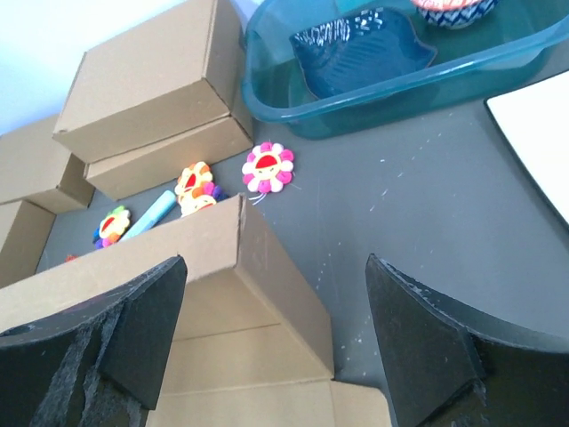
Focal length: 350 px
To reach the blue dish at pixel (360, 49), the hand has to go right.
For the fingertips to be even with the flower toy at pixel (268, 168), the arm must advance 25 cm.
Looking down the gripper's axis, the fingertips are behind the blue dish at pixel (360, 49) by 38 cm.
